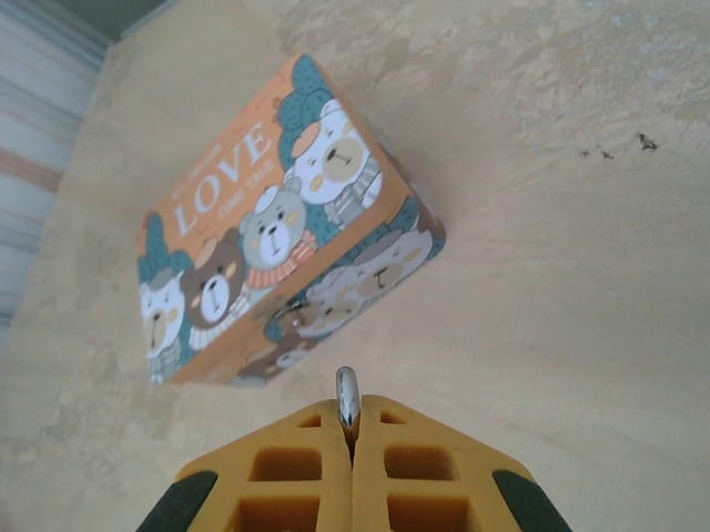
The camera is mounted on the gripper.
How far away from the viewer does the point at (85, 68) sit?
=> Maybe 70.3 centimeters.
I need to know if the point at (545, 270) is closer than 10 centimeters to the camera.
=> No.
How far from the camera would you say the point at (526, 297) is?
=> About 20.8 centimeters from the camera.
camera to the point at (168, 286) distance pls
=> It's roughly 25.5 centimeters from the lens.
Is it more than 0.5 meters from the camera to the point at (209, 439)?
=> No.
